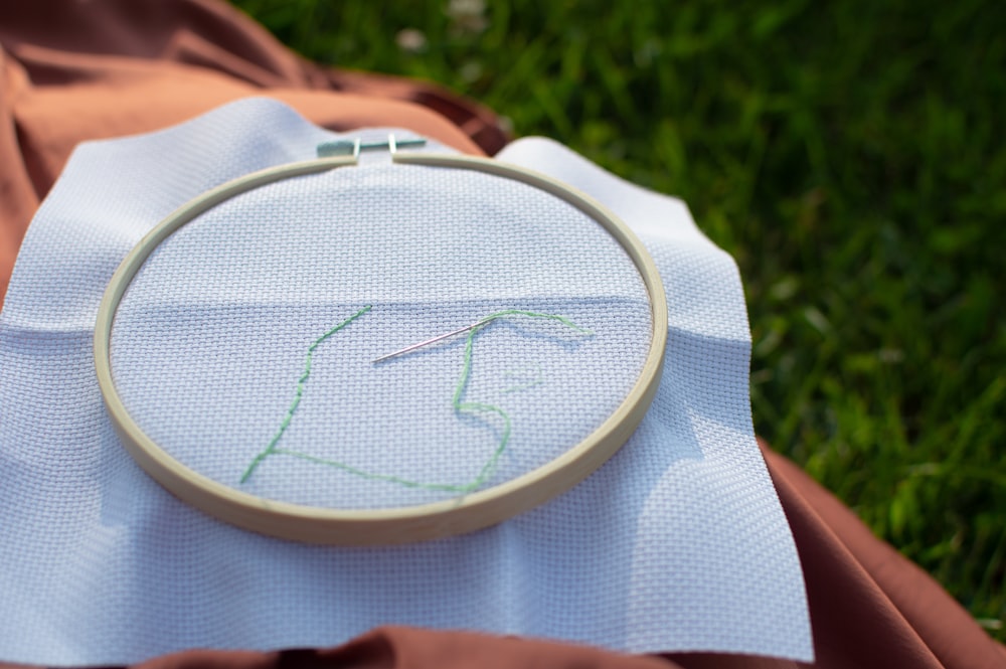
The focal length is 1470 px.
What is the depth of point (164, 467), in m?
0.432
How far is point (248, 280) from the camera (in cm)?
48.2
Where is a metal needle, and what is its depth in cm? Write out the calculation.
Pixel: (434, 339)
Endpoints: (370, 363), (498, 316)
Size in pixels = √((498 - 370)² + (363 - 316)²) = 136 px
True size ≈ 4.3 cm
Distance = focal length · true size / size in pixels = 1470 · 4.3 / 136 = 46.5 cm
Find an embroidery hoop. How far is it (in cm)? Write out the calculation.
Pixel: (383, 517)
Endpoints: (106, 404), (661, 368)
Size in pixels = √((661 - 106)² + (404 - 368)²) = 556 px
True size ≈ 16.5 cm
Distance = focal length · true size / size in pixels = 1470 · 16.5 / 556 = 43.6 cm
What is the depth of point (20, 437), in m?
0.458
